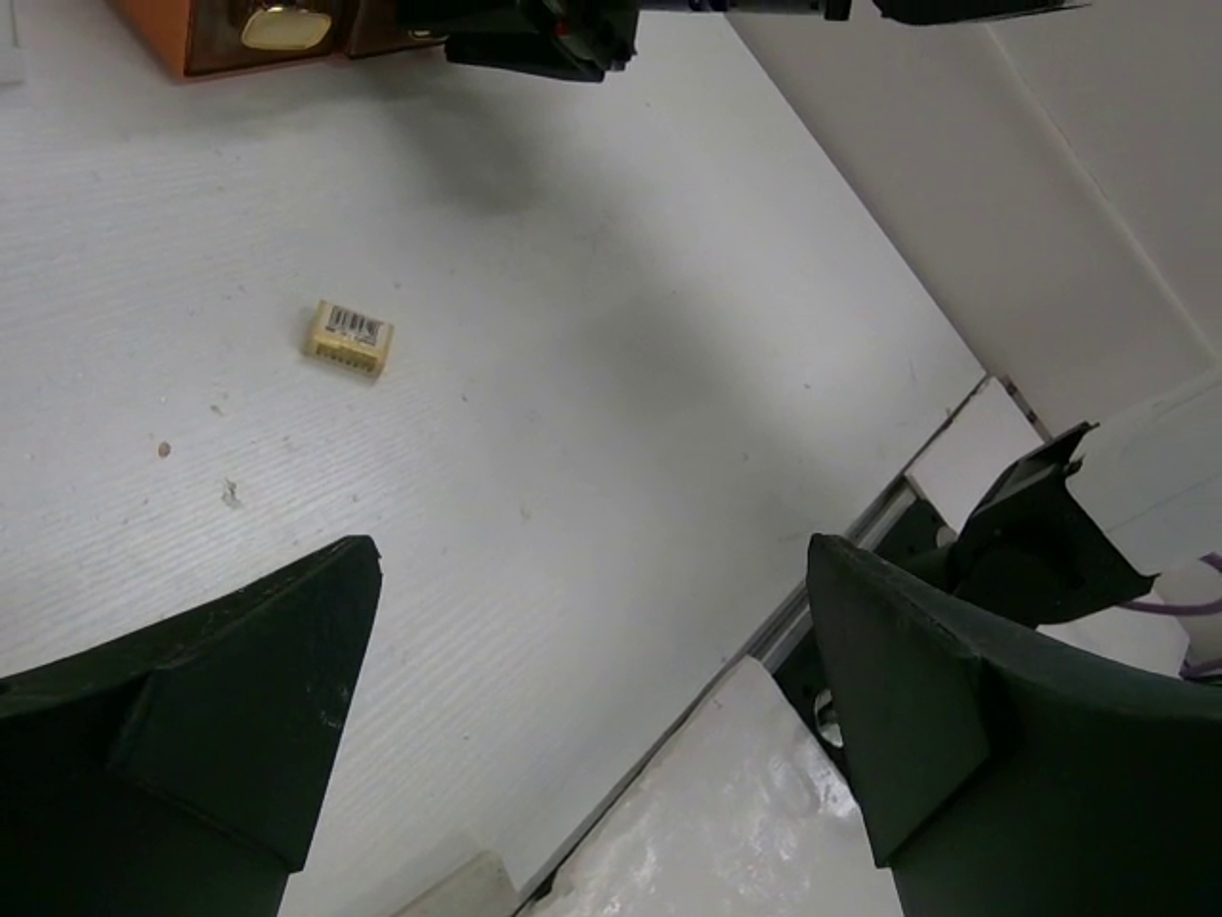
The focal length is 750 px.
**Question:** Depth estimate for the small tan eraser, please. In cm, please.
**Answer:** The small tan eraser sits about 31.2cm away.

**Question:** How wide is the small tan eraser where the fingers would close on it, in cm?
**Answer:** roughly 2.2cm

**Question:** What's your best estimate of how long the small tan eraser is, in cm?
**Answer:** Roughly 3.2cm.

